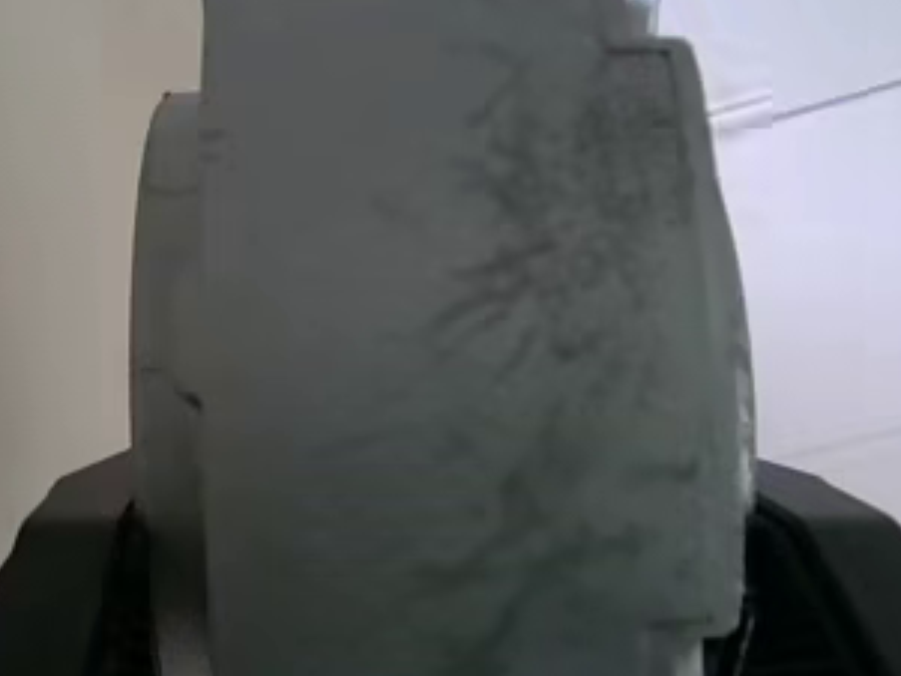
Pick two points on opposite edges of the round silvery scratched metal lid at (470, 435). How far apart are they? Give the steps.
Real size: about 3.1 cm
Edges: (195, 446), (746, 426)
Size in the image = sqrt((746 - 195)^2 + (446 - 426)^2) = 551 px
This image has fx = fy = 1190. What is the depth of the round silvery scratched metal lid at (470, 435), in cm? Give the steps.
Distance = focal length * real size / size in the image = 1190 * 3.1 / 551 = 6.7 cm
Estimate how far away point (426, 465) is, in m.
0.066
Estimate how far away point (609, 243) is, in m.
0.069
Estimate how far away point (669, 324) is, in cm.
6.8
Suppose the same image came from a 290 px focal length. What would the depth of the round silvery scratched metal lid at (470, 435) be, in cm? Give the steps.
Distance = focal length * real size / size in the image = 290 * 3.1 / 551 = 1.6 cm
